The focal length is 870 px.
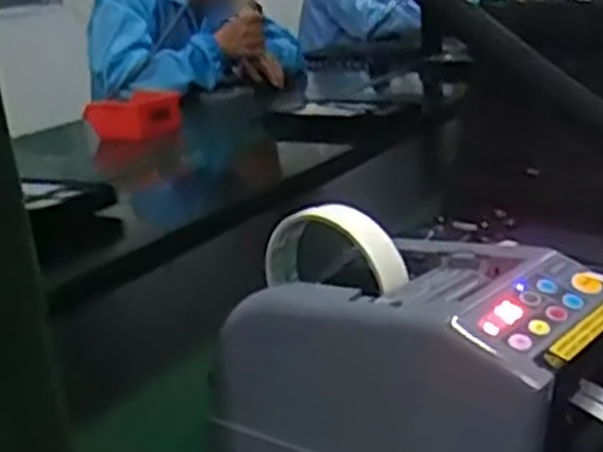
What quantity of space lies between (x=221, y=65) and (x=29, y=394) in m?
1.647

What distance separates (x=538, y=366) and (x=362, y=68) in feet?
7.292

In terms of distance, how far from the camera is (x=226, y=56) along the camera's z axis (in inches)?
77.58

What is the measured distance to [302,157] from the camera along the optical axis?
1.763 meters

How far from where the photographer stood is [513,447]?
348 millimetres

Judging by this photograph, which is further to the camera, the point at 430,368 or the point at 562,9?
the point at 562,9

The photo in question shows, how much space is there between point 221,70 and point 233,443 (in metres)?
1.536

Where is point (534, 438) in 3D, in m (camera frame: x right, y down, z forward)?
(0.094, 0.086, 0.342)

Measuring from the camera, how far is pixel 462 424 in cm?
36.0

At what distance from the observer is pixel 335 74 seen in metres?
2.523

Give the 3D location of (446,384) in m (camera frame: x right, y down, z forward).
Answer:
(0.061, 0.067, 0.360)

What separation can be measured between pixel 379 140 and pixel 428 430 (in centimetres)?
127.3

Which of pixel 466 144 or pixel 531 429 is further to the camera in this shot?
pixel 466 144

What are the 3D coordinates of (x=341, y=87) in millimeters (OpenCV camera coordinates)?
(118, -399, 2537)

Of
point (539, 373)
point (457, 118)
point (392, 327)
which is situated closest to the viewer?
point (539, 373)

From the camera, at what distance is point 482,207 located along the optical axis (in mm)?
688

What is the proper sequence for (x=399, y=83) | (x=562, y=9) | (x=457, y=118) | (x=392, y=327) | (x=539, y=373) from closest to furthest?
(x=539, y=373)
(x=392, y=327)
(x=562, y=9)
(x=457, y=118)
(x=399, y=83)

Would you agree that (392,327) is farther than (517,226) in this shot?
No

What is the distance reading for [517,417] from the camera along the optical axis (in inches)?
13.52

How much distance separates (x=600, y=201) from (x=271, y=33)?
5.877 ft

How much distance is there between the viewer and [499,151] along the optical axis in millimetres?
692

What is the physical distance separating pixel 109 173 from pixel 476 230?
3.732 feet

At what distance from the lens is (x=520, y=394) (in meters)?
0.340
